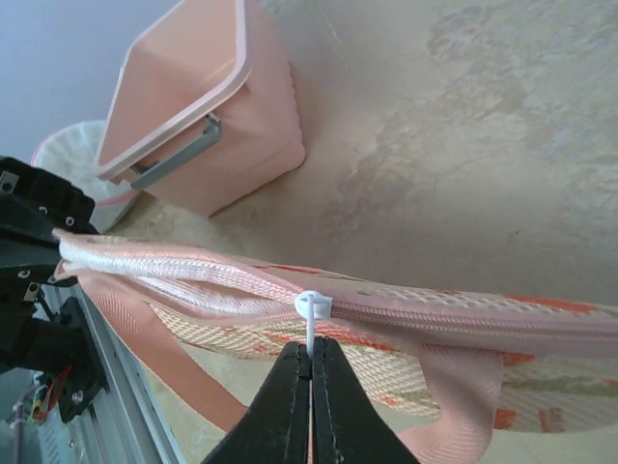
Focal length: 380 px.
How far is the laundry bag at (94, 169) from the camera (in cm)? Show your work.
True span ≈ 16.1 cm
Edges: (57, 131), (131, 206)
Span in pixels = √((131 − 57)² + (206 − 131)²) = 105 px
Depth = focal length × true span ÷ span in pixels = 380 × 16.1 ÷ 105 = 58.3 cm
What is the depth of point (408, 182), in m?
0.357
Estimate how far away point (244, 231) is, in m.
0.449
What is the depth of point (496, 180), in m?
0.312
